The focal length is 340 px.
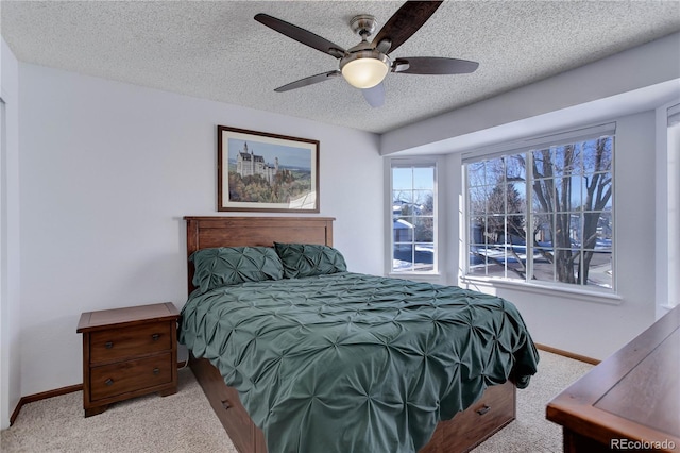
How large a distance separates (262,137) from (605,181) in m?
3.39

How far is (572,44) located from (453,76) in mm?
818

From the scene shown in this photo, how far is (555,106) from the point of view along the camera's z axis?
2.81 m

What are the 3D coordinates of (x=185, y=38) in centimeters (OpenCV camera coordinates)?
(-102, -123, 224)

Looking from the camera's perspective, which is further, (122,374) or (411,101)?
(411,101)

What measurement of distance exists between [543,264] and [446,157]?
1784 millimetres

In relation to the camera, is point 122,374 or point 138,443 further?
point 122,374

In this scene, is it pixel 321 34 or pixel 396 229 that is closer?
pixel 321 34

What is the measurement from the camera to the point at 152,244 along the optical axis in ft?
9.87

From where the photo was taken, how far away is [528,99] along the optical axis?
299 centimetres

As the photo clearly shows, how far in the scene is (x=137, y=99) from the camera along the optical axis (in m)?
2.95

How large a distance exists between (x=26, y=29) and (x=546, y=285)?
476 cm

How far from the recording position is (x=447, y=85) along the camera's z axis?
3.01 metres

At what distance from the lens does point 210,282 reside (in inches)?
110

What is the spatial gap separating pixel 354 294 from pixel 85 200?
2271mm

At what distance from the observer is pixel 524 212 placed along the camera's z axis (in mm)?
3824

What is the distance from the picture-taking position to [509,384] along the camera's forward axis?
2.18m

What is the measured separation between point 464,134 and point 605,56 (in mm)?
1299

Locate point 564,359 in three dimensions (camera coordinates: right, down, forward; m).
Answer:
(2.15, 1.28, 3.25)

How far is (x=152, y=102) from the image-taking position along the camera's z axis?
3.02 metres

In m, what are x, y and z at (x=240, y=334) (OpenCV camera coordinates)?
(-0.52, 0.56, 1.76)

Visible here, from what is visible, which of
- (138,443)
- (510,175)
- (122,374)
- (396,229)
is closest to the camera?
(138,443)

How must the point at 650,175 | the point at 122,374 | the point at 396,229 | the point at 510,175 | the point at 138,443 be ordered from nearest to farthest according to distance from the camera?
the point at 138,443
the point at 122,374
the point at 650,175
the point at 510,175
the point at 396,229
